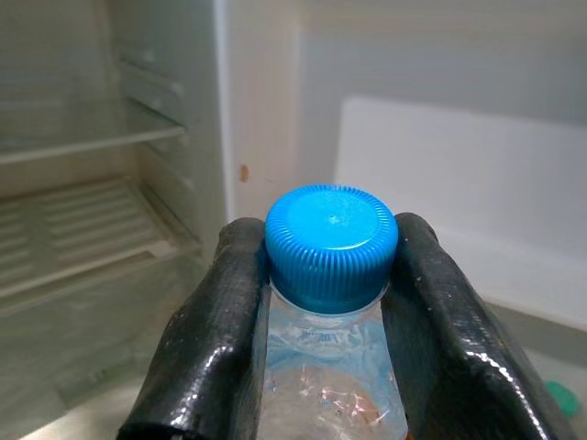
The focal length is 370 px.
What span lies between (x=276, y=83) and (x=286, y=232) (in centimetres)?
24.5

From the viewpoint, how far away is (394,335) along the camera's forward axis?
0.08 metres

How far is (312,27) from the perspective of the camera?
0.960 feet

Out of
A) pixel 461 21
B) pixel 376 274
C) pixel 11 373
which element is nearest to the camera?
pixel 376 274

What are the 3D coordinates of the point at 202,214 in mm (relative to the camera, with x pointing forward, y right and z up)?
(527, -132, 4)

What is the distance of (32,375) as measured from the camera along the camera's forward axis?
19.74 inches

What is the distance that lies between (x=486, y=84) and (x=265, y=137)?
17.1cm

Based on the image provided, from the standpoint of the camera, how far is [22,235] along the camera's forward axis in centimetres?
52.4

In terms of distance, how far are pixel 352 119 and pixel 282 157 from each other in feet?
0.23

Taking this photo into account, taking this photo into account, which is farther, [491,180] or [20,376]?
[20,376]

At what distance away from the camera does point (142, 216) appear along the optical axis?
0.58 meters

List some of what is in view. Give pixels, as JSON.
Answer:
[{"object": "water bottle", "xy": [332, 245]}]

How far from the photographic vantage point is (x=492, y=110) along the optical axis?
0.26 m

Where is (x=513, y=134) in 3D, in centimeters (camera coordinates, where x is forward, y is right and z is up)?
(26.2, 15.8, 6.0)

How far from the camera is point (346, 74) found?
0.30 m

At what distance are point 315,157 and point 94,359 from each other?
0.47 m

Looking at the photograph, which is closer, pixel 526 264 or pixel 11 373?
pixel 526 264

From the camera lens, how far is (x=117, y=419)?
554 millimetres
